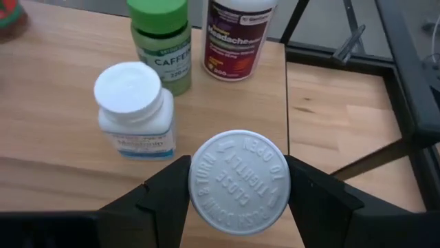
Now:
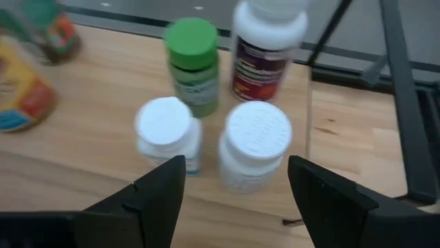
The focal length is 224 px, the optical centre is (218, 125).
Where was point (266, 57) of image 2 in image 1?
[242, 22]
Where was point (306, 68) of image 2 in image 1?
[280, 45]
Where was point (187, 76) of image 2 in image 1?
[155, 43]
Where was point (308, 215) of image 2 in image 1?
on the gripper
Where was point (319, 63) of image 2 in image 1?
[292, 41]
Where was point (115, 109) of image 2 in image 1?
[72, 91]
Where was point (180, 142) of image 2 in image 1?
[149, 111]
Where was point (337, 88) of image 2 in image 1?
[311, 68]
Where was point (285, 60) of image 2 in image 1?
[264, 26]
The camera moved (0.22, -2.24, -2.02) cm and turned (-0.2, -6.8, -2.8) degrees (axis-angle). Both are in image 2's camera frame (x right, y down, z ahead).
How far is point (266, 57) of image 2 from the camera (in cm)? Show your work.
Same point in image 1: (242, 22)
Lens distortion: small
With the camera's turn undone = (242, 22) rotated by (0.2, 6.8, 2.8) degrees = (275, 21)
Shift in y = 21 - 57 = -36 px
Pixels from centre = 21 - 125 = -104 px
Depth = (focal length * move down - pixels from centre * move ahead) / shift = (224 * (-2.24) - (-104) * (-2.02)) / (-36) = (-501.76 - 210.08) / (-36) = -711.84 / (-36) = 19.8 cm
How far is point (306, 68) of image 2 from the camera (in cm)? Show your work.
Same point in image 1: (280, 45)
Lens distortion: small
With the camera's turn undone = (280, 45) rotated by (0.2, 6.8, 2.8) degrees = (314, 45)
Shift in y = 45 - 68 = -23 px
Pixels from centre = 45 - 125 = -80 px
Depth = (focal length * move down - pixels from centre * move ahead) / shift = (224 * (-2.24) - (-80) * (-2.02)) / (-23) = (-501.76 - 161.6) / (-23) = -663.36 / (-23) = 28.8 cm
